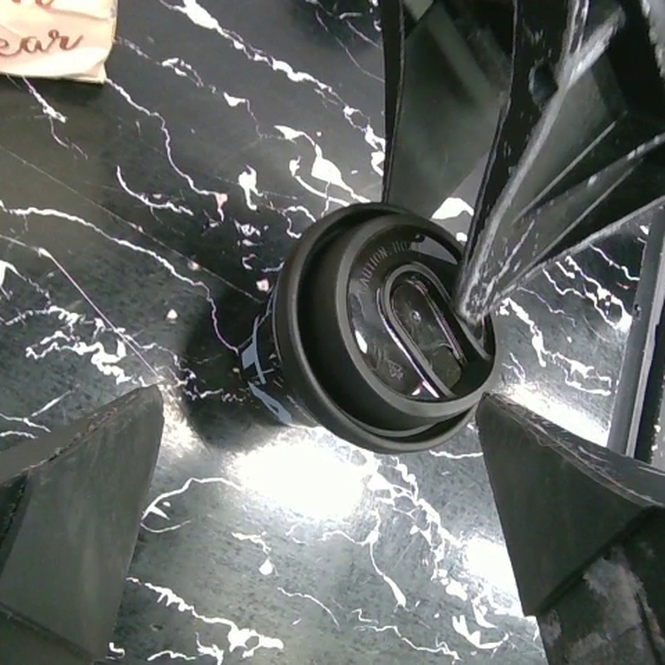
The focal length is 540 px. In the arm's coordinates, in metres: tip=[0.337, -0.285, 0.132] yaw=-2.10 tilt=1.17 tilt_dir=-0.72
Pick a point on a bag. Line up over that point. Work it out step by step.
Bag: at (25, 38)
Spot straight below the gripper: (219, 437)
Gap right in the image: about -0.100 m
Gap up in the image: about 0.153 m
Image right, in the arm's axes = (cos(yaw), sin(yaw)) = (cos(-2.10), sin(-2.10)) = (-0.505, -0.863)
Image up, in the arm's axes = (-sin(yaw), cos(yaw)) = (0.863, -0.505)
Move = gap right * image right + gap up * image up = -0.100 * (-0.505, -0.863) + 0.153 * (0.863, -0.505) = (0.183, 0.009) m
Goal = tip + move = (0.337, -0.285) + (0.183, 0.009) = (0.520, -0.276) m
Distance to move = sqrt(0.183^2 + 0.009^2) = 0.183 m
Lined up before moving (within 0.02 m)? 0.183 >= 0.02, so no
